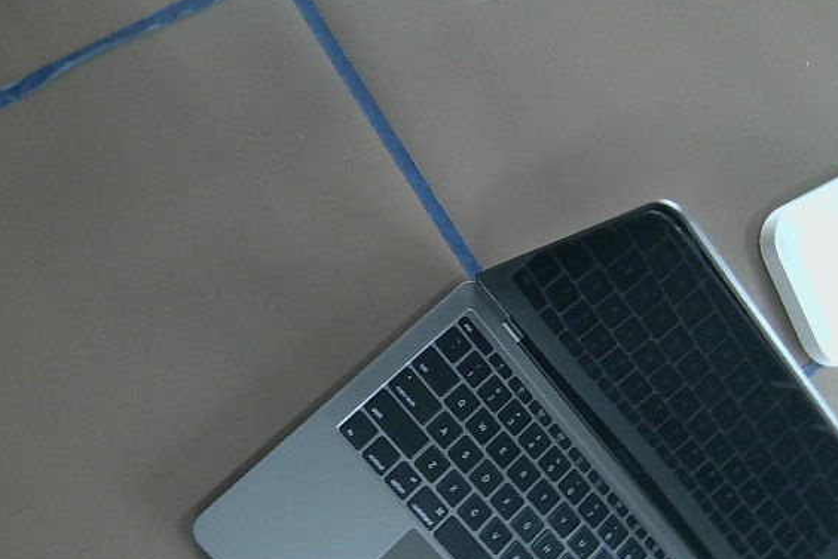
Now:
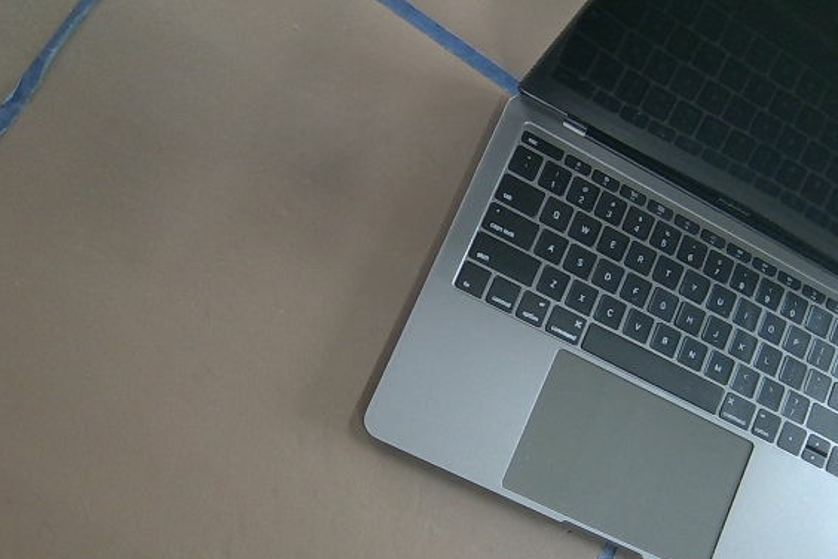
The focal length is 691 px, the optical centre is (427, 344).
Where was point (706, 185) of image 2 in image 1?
[613, 430]
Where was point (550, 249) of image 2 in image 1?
[443, 431]
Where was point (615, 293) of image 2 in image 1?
[487, 497]
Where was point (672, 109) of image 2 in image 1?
[605, 352]
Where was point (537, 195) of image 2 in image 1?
[451, 378]
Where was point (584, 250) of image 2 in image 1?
[474, 445]
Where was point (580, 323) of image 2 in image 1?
[441, 511]
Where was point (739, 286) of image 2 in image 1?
[605, 535]
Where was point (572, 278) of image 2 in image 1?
[452, 467]
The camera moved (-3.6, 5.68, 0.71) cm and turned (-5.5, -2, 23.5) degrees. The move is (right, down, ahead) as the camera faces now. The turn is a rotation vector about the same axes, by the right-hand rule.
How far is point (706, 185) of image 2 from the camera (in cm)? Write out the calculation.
Match in image 1: (613, 430)
Lens distortion: small
Without the rotation = (613, 430) rotated by (5.5, 2, -23.5) degrees = (644, 279)
Shift in y = 279 - 185 = 94 px
Pixels from centre = 279 - 344 = -65 px
Depth = (focal length × move down - pixels from centre × move ahead) / shift = (691 × 5.68 - (-65) × 0.71) / 94 = (3924.88 - (-46.15)) / 94 = 3971.03 / 94 = 42.2 cm
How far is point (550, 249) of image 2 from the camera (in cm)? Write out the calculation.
Match in image 1: (443, 431)
Lens distortion: small
Without the rotation = (443, 431) rotated by (5.5, 2, -23.5) degrees = (486, 348)
Shift in y = 348 - 249 = 99 px
Pixels from centre = 348 - 344 = 4 px
Depth = (focal length × move down - pixels from centre × move ahead) / shift = (691 × 5.68 - 4 × 0.71) / 99 = (3924.88 - 2.84) / 99 = 3922.04 / 99 = 39.6 cm
